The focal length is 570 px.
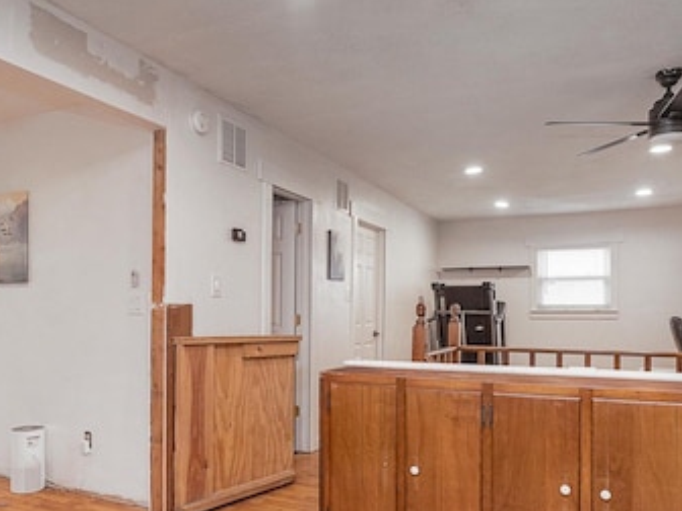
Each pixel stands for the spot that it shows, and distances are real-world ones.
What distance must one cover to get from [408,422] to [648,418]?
2.99 ft

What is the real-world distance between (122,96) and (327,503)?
2293 mm

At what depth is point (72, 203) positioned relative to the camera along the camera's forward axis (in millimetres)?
3668

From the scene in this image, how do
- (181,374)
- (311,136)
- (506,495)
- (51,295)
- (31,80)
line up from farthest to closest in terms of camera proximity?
1. (311,136)
2. (51,295)
3. (181,374)
4. (31,80)
5. (506,495)

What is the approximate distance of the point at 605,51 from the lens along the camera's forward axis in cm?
313

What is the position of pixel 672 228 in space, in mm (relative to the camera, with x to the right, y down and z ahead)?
(4302, -314, 7550)

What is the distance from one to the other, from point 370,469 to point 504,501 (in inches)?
23.2

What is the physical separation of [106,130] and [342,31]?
1.60 meters

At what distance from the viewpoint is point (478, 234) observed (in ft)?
28.0

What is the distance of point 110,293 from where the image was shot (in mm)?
3433

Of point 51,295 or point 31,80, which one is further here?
point 51,295

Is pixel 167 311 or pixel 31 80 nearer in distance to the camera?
pixel 31 80

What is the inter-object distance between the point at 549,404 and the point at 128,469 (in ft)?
8.00

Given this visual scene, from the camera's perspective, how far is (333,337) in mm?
5102

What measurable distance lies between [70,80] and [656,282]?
7345 mm

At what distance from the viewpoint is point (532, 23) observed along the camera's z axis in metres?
2.84

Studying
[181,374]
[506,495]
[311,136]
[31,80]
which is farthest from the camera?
[311,136]

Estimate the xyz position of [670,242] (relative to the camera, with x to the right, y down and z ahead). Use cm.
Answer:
(428, -13, 754)

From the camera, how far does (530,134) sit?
453 cm

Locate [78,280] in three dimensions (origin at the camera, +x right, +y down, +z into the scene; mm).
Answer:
(-1668, 175, 3584)

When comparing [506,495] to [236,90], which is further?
[236,90]

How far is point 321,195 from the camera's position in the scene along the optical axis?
5035mm

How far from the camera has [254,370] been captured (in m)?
3.57
